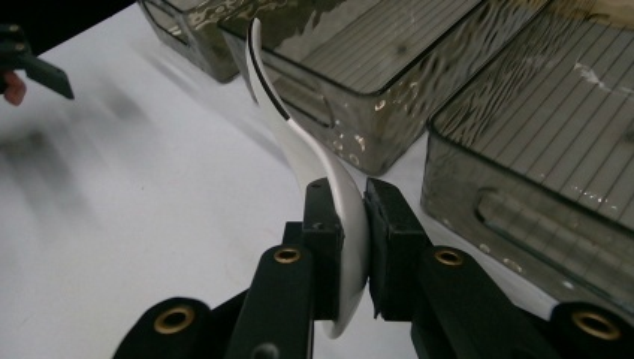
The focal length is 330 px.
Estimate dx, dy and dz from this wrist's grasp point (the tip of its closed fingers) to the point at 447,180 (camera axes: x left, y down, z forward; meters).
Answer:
(-0.057, -0.008, 0.050)

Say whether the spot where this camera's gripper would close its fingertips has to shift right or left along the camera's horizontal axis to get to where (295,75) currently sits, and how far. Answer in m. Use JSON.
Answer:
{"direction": "left", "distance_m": 0.022}

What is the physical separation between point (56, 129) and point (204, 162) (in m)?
0.198

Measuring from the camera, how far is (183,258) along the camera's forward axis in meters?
0.224

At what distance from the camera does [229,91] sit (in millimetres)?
313

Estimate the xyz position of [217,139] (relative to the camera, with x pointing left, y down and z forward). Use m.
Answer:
(0.085, -0.035, 0.281)

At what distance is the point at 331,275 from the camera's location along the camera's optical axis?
7.5cm

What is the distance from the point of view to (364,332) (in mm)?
175

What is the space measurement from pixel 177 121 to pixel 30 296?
174 mm

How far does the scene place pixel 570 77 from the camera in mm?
245

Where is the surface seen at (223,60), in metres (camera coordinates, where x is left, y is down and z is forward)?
(0.087, -0.112, 0.303)

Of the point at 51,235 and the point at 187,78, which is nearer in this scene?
the point at 51,235

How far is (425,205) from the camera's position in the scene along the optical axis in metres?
0.196

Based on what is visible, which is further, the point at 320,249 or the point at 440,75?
the point at 440,75

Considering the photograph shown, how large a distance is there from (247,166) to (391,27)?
20.3cm

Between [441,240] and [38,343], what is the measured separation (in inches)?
10.53

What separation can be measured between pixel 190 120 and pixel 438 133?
0.772 feet

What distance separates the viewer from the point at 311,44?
32.5cm

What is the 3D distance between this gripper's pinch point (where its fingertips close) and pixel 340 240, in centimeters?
3.6

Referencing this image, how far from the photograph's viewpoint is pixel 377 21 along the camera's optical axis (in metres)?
0.333

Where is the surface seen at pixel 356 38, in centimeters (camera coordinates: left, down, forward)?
(-4.1, -14.3, 32.5)

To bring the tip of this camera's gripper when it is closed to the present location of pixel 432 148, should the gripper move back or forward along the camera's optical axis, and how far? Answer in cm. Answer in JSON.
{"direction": "forward", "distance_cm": 4.3}

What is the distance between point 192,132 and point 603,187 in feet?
1.000

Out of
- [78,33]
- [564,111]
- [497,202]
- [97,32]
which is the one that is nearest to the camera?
[497,202]

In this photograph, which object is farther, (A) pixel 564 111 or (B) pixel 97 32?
(B) pixel 97 32

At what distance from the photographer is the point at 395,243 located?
0.241 feet

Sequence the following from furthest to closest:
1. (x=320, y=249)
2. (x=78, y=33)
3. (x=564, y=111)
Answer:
1. (x=78, y=33)
2. (x=564, y=111)
3. (x=320, y=249)
